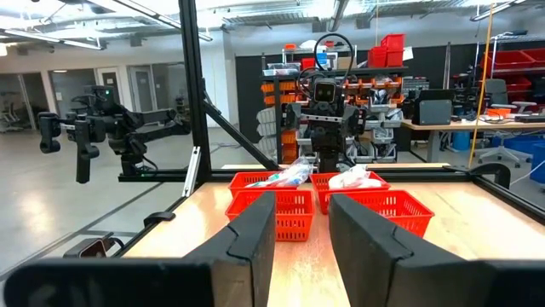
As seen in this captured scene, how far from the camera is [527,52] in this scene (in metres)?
3.888

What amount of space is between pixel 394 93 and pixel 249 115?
7.786 ft

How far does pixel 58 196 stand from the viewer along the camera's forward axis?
309.0 centimetres

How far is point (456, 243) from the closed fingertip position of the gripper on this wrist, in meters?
0.460

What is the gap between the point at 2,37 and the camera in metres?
4.528

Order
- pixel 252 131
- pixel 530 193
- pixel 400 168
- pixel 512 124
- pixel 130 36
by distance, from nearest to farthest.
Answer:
pixel 400 168 → pixel 512 124 → pixel 530 193 → pixel 252 131 → pixel 130 36

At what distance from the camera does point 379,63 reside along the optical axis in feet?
7.092

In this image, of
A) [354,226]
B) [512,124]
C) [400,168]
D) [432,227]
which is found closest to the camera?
[354,226]

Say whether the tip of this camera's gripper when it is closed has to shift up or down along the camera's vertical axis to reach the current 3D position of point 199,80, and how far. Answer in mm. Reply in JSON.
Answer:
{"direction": "up", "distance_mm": 217}

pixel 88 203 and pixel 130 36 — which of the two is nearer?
pixel 88 203

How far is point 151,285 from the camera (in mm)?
35

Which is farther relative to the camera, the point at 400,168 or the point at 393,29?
the point at 393,29

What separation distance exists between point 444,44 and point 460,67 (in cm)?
45.3

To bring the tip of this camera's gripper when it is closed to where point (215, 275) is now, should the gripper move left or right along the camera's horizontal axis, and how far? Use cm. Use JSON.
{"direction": "left", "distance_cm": 1.8}

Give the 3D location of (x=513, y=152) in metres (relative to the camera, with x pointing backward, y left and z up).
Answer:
(-3.347, -2.938, 0.027)

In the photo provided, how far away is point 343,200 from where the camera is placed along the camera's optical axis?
0.094 m

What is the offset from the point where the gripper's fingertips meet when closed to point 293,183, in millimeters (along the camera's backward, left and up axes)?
(-469, -30, -43)

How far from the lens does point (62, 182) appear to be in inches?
141.15

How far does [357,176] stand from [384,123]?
1.781 meters

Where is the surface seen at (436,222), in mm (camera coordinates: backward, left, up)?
(-516, -306, -128)

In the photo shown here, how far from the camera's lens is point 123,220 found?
247.8 centimetres

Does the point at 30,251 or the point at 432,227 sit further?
the point at 30,251

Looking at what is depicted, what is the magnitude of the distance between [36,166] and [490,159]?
253.83 inches

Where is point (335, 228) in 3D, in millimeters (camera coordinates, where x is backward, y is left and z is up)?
(-93, -21, -25)

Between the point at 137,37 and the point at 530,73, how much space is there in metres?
6.229

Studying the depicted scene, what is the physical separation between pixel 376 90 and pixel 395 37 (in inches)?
15.78

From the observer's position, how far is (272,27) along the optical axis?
4.777 meters
